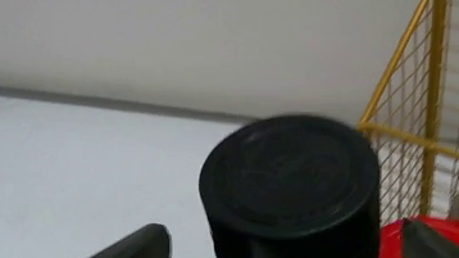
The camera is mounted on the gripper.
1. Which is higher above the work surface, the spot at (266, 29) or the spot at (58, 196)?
the spot at (266, 29)
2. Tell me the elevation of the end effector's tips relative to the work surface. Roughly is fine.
23 cm
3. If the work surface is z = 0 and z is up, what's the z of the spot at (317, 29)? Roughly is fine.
10 cm
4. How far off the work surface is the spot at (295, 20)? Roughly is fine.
11 cm
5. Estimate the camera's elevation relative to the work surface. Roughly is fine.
35 cm
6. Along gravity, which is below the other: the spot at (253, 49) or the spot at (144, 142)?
the spot at (144, 142)
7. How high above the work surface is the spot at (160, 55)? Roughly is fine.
6 cm
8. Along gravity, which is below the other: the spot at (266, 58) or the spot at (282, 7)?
the spot at (266, 58)
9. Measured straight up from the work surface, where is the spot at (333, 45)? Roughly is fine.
9 cm
